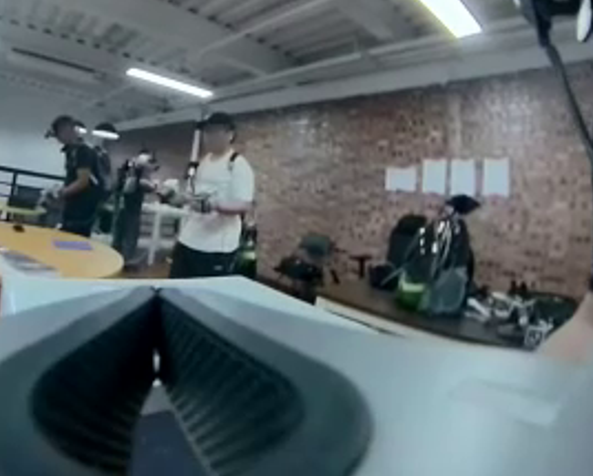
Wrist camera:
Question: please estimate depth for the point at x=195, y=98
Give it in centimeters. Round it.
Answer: Around 430 centimeters

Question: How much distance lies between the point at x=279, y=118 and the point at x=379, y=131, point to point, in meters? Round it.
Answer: Around 1.36 meters

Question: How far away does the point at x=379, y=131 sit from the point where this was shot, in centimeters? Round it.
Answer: Around 344 centimeters

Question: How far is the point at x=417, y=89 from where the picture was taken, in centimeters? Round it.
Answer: Around 319 centimeters

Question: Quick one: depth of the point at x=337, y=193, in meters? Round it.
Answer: Around 3.75 meters

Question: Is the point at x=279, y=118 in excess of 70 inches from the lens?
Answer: Yes

